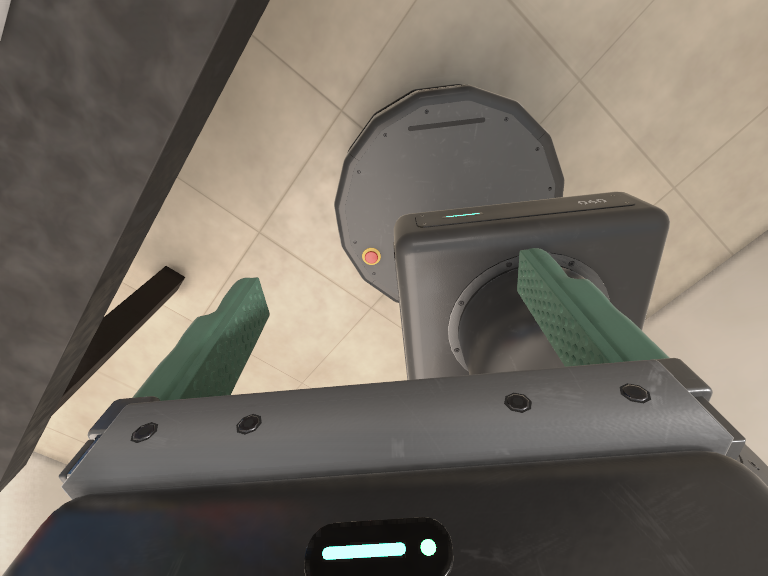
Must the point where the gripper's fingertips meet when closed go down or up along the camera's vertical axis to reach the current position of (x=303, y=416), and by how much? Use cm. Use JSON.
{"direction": "down", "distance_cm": 2.6}

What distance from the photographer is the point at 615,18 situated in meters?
0.93

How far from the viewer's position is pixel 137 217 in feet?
1.46

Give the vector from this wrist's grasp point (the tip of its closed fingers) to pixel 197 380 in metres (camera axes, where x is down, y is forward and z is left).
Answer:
(0.028, -0.056, 0.056)

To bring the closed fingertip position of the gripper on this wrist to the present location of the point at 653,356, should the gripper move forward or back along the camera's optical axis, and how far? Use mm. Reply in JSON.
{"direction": "back", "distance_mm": 72}

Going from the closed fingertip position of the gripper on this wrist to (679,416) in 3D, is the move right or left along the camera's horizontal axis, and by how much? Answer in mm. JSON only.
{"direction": "right", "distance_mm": 47}

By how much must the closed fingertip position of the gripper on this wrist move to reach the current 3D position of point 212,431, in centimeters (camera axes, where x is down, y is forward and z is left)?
(2.9, -9.3, 3.5)

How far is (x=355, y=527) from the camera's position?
5.1cm

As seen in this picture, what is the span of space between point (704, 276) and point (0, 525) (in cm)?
276.3

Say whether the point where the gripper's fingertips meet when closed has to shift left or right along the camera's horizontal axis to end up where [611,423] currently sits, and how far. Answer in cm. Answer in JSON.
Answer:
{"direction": "right", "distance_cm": 3.6}

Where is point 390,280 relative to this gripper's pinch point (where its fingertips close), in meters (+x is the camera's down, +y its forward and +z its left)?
(-0.018, 0.828, -0.015)

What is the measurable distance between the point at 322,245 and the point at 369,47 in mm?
564

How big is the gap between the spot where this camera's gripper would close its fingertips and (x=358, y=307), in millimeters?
1168

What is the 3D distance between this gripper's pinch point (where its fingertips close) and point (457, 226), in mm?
217

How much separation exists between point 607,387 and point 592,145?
1216 millimetres

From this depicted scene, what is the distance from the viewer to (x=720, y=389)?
1.04 meters

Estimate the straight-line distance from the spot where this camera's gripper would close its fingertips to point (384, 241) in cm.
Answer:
78.4

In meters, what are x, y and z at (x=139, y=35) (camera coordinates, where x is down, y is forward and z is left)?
(-0.231, 0.344, 0.224)

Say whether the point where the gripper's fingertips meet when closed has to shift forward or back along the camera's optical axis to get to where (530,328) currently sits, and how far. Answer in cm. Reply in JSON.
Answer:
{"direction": "forward", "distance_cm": 12.5}

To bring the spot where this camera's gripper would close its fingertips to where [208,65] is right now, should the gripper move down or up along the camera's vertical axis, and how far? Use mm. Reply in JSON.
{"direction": "up", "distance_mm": 212}
